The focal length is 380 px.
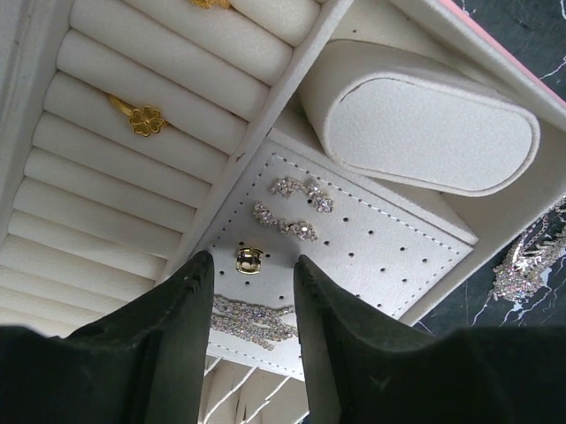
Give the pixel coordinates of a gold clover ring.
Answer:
(144,119)

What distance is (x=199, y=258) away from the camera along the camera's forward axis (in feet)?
0.433

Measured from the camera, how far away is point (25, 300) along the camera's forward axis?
154 millimetres

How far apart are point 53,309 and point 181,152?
0.096 m

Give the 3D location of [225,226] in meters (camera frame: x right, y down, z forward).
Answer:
(-0.021, 0.005, 0.139)

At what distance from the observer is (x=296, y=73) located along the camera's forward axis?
0.109 meters

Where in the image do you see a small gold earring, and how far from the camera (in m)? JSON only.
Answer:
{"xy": [248, 259], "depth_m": 0.145}

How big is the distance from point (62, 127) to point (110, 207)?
3.2cm

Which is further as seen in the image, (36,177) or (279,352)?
(279,352)

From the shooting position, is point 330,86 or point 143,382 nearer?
point 143,382

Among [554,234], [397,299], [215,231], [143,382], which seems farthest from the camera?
[554,234]

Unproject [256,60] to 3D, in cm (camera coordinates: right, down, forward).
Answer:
(-0.8, -4.5, 11.4)

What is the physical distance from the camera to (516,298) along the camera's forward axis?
0.308 meters

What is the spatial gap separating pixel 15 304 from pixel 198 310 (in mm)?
100

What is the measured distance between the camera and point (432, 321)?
313 mm

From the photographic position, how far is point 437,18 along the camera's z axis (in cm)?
10.1

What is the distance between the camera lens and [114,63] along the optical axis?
10.9 cm

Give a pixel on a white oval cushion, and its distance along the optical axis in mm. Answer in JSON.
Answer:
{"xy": [421, 124], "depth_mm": 115}

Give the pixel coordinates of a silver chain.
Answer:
(537, 252)

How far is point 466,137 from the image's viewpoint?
0.391 ft

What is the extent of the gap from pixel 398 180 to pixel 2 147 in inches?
4.76
